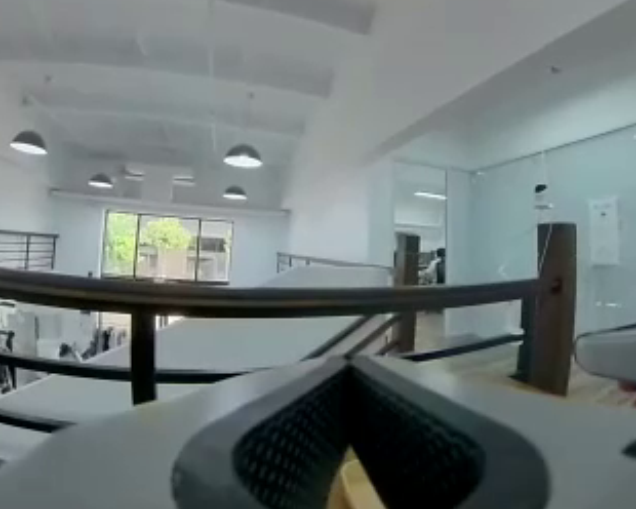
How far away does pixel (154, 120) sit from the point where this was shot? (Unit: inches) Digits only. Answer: 186.0
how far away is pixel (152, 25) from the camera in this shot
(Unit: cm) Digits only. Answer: 291.9
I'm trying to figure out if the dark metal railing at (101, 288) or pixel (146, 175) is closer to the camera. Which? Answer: dark metal railing at (101, 288)
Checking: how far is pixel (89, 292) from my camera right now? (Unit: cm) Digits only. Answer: 65.5
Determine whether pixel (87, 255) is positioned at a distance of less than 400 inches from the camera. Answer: Yes.
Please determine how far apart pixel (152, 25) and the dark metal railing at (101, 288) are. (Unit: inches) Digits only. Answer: 153.4
